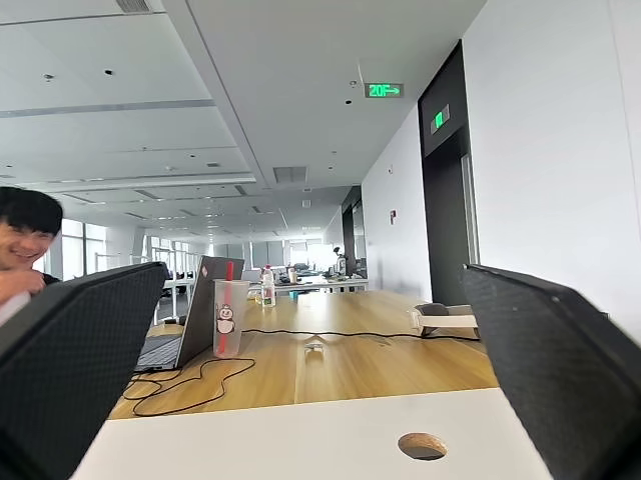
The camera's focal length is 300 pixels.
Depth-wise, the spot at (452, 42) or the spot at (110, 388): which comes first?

The spot at (110, 388).

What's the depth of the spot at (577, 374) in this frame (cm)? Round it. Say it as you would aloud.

Five centimetres.

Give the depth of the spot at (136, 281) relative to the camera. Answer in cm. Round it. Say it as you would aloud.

Seven centimetres.

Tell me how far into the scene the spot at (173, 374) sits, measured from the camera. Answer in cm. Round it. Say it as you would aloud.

Fifty-nine centimetres.

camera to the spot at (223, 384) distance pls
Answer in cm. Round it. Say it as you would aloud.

Fifty-three centimetres.

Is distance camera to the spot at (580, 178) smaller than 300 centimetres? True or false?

True.

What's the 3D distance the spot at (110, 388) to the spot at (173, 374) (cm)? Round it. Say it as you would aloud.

Sixty-one centimetres.

